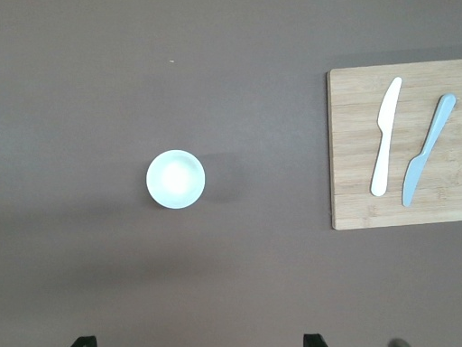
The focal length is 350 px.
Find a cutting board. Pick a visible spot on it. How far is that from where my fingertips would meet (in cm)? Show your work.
Where the fingertips would meet: at (200, 340), depth ≈ 16.4 cm
Cutting board: at (460, 188), depth ≈ 53.1 cm
Forward = object depth − fingertip depth = 53.1 − 16.4 = 36.7 cm
Right of the fingertips ≈ 37.5 cm
Down from the fingertips ≈ -9.7 cm
Distance = √(forward² + right² + down²) = √(36.7² + 37.5² + (-9.7)²) = 53.4 cm
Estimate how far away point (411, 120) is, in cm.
51.4
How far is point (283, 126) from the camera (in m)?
0.525
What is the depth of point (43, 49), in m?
0.504
